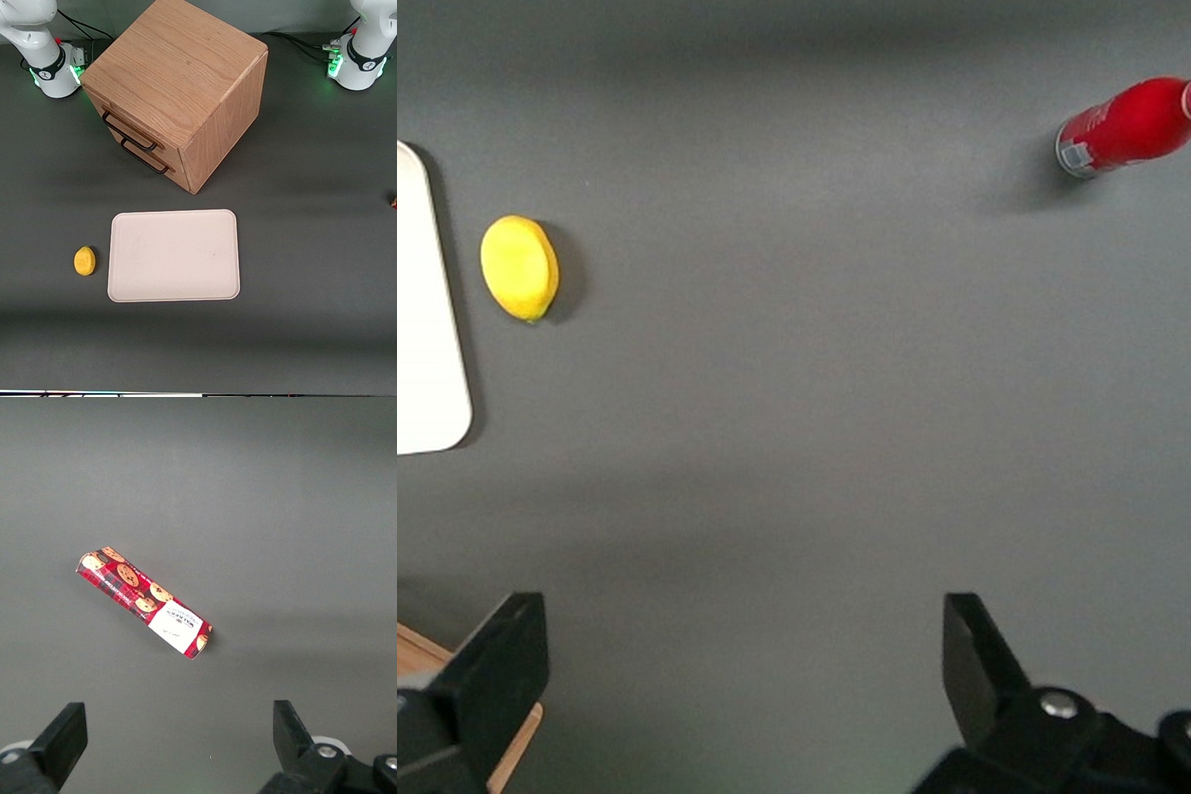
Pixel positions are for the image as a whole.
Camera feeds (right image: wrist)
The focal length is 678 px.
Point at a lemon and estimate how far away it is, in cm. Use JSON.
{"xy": [518, 267], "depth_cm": 54.1}
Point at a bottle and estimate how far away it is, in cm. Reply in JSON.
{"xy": [1148, 119], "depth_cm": 42.1}
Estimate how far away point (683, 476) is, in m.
0.61
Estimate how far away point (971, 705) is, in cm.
11.8
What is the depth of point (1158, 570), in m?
0.63
